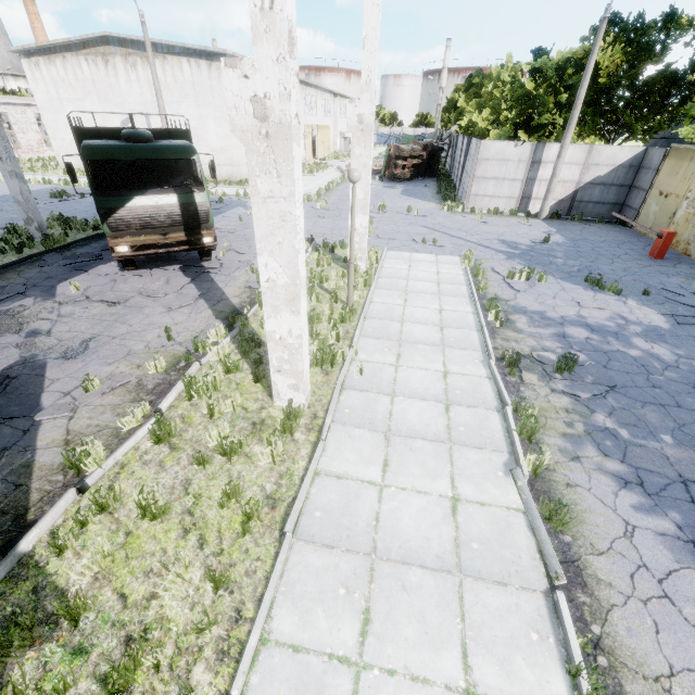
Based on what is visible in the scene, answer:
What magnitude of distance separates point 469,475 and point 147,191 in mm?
10626

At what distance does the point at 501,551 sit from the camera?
4.25 meters

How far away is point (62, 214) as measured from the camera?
16.5 meters

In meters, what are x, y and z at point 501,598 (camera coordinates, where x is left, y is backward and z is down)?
(-1.69, -3.82, 2.76)

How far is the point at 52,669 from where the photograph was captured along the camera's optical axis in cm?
323

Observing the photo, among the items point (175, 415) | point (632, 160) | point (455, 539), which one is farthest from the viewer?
point (632, 160)

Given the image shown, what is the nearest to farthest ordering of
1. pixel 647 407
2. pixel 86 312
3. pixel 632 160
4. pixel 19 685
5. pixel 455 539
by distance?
pixel 19 685 → pixel 455 539 → pixel 647 407 → pixel 86 312 → pixel 632 160

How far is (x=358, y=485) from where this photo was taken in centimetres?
495

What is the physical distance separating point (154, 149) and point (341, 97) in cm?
5664

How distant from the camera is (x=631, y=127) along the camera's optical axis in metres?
18.4

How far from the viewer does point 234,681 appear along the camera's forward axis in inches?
122

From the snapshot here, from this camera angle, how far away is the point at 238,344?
7957 mm

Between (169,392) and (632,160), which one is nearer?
(169,392)

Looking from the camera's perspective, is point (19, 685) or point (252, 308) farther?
point (252, 308)

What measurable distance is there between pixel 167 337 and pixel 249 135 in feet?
17.2

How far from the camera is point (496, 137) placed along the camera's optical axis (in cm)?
2139

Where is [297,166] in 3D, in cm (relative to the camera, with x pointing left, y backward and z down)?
(61, -422, -220)

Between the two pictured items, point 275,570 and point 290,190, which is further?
point 290,190

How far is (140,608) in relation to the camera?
364 cm

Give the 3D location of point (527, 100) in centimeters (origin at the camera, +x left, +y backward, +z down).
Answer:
(-1005, -1944, -1382)

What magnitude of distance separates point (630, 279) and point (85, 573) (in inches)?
634

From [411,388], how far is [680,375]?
5.93 m

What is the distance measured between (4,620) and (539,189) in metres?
25.1
